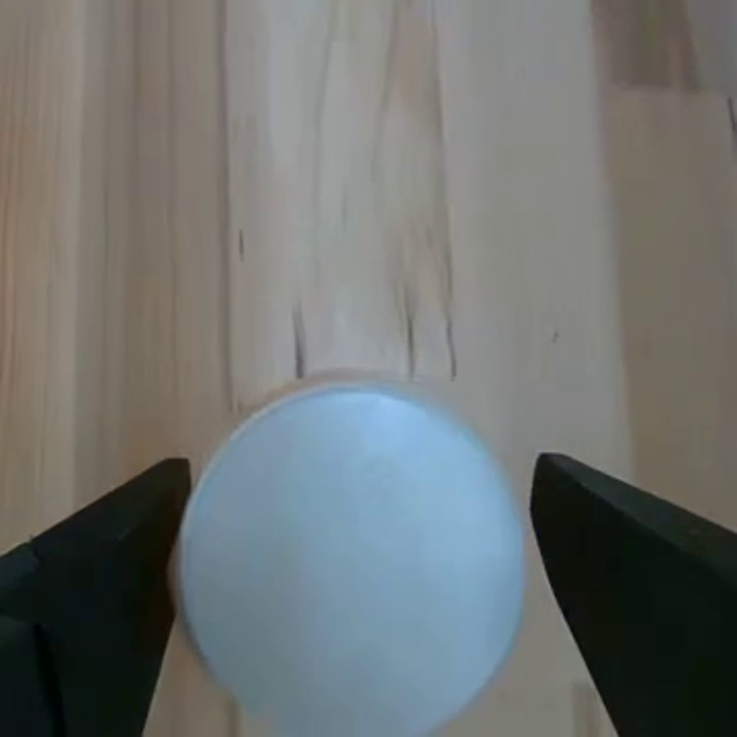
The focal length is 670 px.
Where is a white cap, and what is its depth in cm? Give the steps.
Pixel: (355, 523)
Opposite edges: (177, 558), (523, 558)
Size in pixels = 523 − 177 = 346 px
Real size ≈ 4.4 cm
Depth = focal length × real size / size in pixels = 670 × 4.4 / 346 = 8.5 cm
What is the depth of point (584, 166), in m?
0.17
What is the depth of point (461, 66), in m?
0.17
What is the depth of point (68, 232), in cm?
15.3
